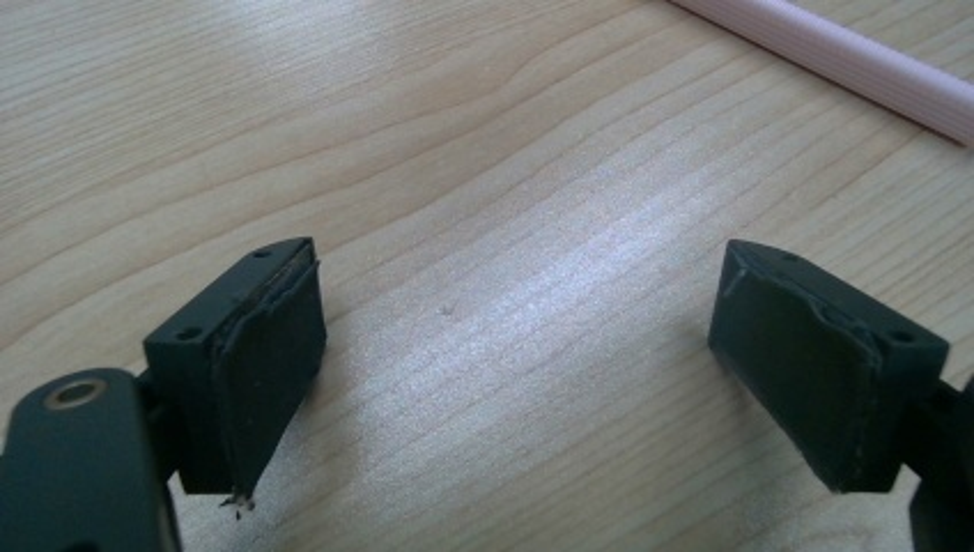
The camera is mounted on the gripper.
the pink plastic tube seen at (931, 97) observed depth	5.0 inches.
